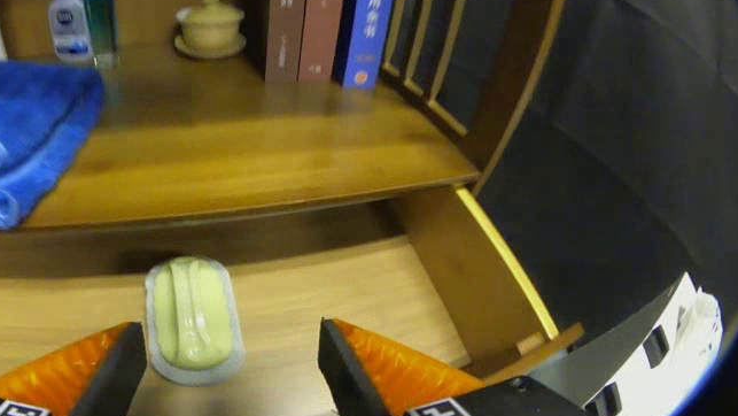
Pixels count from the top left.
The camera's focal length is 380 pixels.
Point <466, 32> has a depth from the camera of 791 mm.
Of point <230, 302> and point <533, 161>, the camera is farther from point <533, 161>.
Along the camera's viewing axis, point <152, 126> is 268 mm out.
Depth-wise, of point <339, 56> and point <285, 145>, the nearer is point <285, 145>.
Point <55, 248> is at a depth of 255 mm.
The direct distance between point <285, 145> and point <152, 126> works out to 116 mm.
